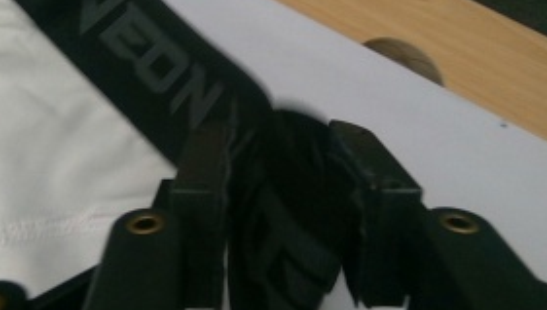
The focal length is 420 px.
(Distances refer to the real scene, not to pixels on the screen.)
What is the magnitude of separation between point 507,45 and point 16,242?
0.258 m

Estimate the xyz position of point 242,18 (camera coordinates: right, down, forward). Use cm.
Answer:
(-1.4, -6.2, 18.8)

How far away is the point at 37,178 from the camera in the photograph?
0.407ft

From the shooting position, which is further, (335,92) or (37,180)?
(335,92)

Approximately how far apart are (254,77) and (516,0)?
1.491 metres

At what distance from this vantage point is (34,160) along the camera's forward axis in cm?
12.6

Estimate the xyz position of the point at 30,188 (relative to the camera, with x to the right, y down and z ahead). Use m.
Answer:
(-0.075, 0.010, 0.126)

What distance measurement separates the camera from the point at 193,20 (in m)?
0.180

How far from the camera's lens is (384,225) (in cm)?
7.5

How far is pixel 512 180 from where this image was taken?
7.08 inches

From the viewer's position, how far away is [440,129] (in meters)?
0.184

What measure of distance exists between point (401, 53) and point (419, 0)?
46mm

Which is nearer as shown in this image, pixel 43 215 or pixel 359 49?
pixel 43 215

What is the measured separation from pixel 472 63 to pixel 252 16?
0.411 ft

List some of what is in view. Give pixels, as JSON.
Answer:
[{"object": "black waistband", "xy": [162, 71]}]

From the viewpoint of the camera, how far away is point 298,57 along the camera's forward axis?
0.604 feet

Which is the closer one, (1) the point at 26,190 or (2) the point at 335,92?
(1) the point at 26,190

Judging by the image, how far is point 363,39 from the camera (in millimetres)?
224
